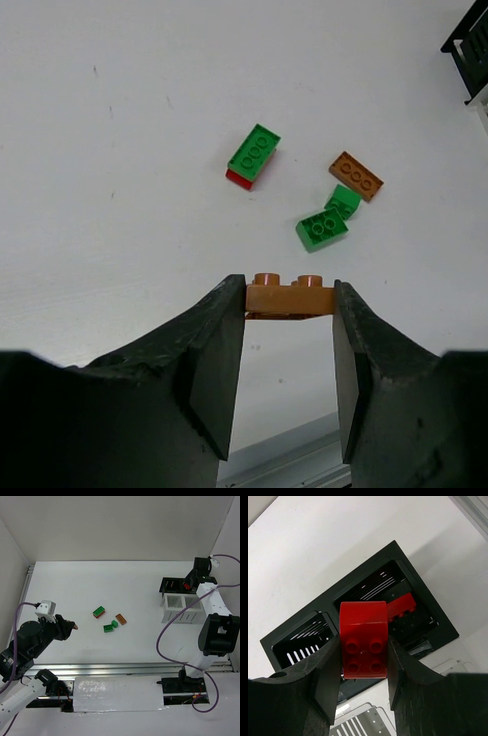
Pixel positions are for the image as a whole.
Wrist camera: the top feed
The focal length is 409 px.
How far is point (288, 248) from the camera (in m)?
0.445
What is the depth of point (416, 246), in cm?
49.3
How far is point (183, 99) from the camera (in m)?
0.475
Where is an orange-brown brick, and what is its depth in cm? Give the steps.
Pixel: (356, 175)
Edges: (335, 160), (376, 193)
Span in pixels = √((376 − 335)² + (193 − 160)²) = 53 px
True span ≈ 6.3 cm
Distance from the camera = focal length × true span ÷ span in pixels = 409 × 6.3 ÷ 53 = 48.6 cm
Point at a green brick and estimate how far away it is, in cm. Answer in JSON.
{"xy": [327, 220], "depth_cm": 44.8}
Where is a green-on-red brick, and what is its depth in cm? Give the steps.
Pixel: (252, 157)
Edges: (234, 183), (268, 130)
Span in pixels = √((268 − 234)² + (183 − 130)²) = 63 px
True span ≈ 7.2 cm
Distance from the camera = focal length × true span ÷ span in pixels = 409 × 7.2 ÷ 63 = 46.7 cm
